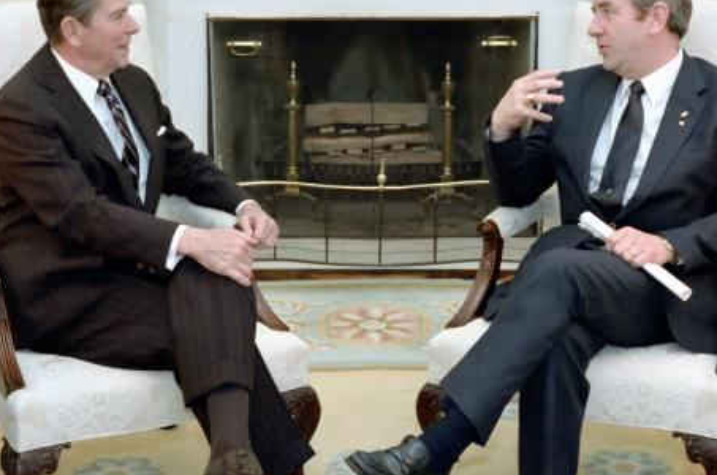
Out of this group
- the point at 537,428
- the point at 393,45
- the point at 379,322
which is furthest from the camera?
the point at 393,45

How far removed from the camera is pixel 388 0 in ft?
18.2

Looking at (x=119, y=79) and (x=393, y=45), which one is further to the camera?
(x=393, y=45)

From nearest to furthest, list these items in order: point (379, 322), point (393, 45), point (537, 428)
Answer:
point (537, 428)
point (379, 322)
point (393, 45)

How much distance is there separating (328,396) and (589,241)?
1.02 meters

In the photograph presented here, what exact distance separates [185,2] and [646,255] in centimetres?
301

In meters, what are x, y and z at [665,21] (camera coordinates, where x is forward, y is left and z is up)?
(3.14, -0.68, 0.48)

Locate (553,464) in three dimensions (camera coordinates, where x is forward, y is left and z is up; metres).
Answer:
(2.82, -0.39, -0.45)

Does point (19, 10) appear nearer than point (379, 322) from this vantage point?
Yes

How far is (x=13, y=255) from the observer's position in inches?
119

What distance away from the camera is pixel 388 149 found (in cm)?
569

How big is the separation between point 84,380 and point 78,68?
698 millimetres

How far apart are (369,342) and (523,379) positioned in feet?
4.75

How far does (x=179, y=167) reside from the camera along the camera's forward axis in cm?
339

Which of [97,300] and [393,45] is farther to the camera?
[393,45]

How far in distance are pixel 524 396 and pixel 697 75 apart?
852 millimetres

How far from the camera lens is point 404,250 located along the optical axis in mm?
5325

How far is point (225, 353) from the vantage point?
2858 millimetres

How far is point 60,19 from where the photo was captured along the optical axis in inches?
120

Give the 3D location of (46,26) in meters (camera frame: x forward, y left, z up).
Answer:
(3.09, 0.68, 0.46)

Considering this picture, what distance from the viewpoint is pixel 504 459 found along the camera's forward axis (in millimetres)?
3515

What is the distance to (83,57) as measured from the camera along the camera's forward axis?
3.08 metres

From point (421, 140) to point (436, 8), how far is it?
1.75 ft
